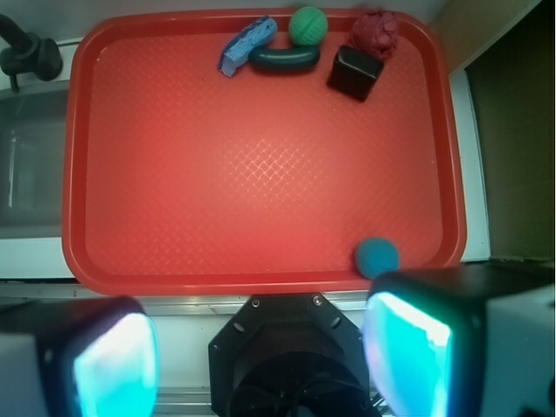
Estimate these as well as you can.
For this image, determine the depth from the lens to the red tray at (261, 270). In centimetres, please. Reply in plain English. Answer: Around 28.8 cm.
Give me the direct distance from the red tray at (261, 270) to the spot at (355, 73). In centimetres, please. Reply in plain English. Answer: About 21.2 cm, straight-line.
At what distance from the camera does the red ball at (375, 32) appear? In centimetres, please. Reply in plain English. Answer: The red ball at (375, 32) sits about 27.6 cm away.
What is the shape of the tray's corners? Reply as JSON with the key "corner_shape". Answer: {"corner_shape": "rounded"}
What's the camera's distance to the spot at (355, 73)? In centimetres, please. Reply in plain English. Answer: I'd estimate 26.8 cm.
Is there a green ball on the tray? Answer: Yes, there is a green ball near the top edge of the tray.
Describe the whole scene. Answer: A tray with a textured surface is seen from above, with a handful of small objects on it. Most of them are grouped along the far edge, while one sits alone near the close right corner. Parts of a gripper with glowing blue-green pads show along the bottom of the photo.
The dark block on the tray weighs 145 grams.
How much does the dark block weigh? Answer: 145 grams
